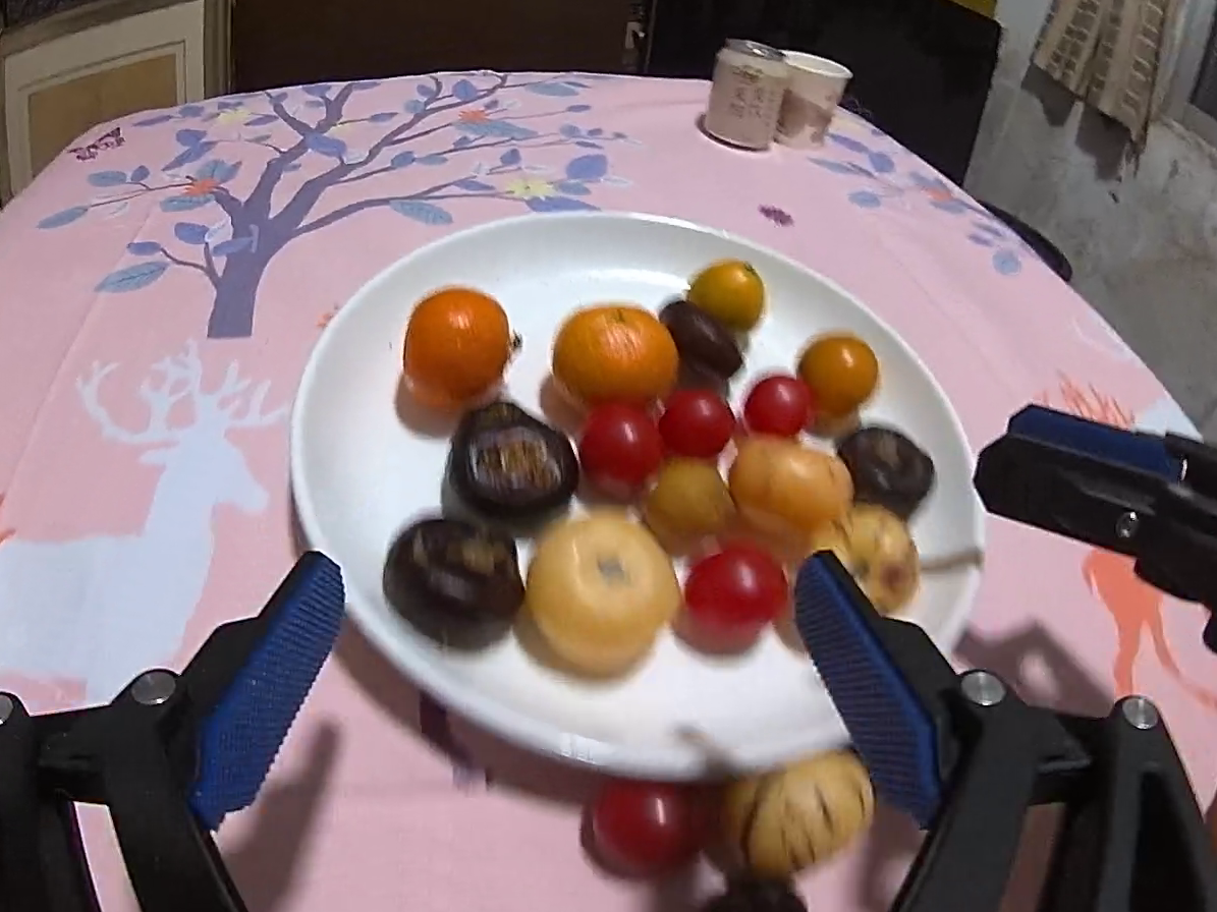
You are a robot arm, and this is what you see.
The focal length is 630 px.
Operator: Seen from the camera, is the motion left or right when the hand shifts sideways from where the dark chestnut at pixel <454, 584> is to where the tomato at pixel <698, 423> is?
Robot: Right
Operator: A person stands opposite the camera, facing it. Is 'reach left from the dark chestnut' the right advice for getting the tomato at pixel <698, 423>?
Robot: Yes
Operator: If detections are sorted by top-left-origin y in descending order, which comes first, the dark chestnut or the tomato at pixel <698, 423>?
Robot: The dark chestnut
